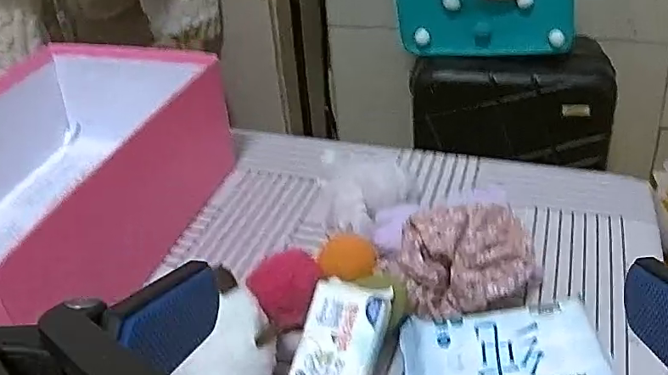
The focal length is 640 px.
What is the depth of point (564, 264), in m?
0.45
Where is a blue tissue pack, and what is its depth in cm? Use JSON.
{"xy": [504, 359], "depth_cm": 35.4}
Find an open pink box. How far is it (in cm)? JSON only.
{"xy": [88, 242], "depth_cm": 35.9}
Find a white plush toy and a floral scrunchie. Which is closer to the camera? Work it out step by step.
White plush toy: pixel (231, 350), depth ≈ 31.6 cm
Floral scrunchie: pixel (465, 250), depth ≈ 38.6 cm
Compare the depths: 31.6 < 38.6
Closer to the camera: white plush toy
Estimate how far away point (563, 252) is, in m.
0.46
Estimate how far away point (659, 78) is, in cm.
123.0
